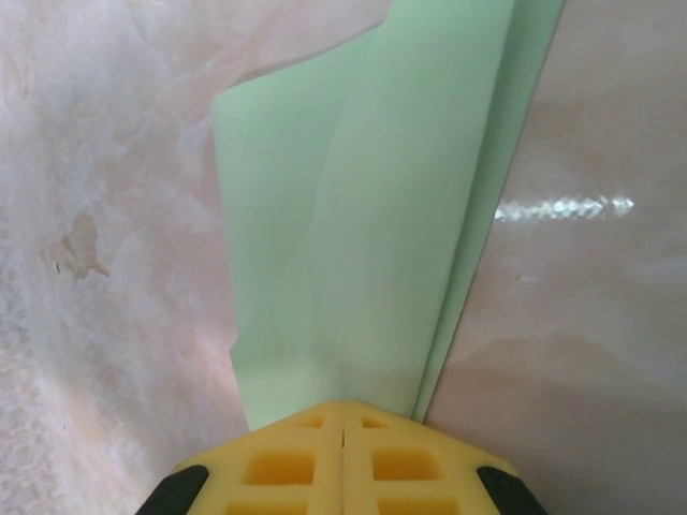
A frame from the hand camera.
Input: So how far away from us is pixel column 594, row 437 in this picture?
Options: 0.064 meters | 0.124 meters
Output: 0.064 meters
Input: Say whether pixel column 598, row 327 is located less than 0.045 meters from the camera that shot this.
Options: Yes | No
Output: No
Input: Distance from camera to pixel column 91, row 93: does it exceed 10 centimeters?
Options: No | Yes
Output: Yes
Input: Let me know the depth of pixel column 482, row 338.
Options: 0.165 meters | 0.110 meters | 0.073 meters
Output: 0.073 meters
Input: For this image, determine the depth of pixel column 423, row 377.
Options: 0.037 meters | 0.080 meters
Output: 0.080 meters
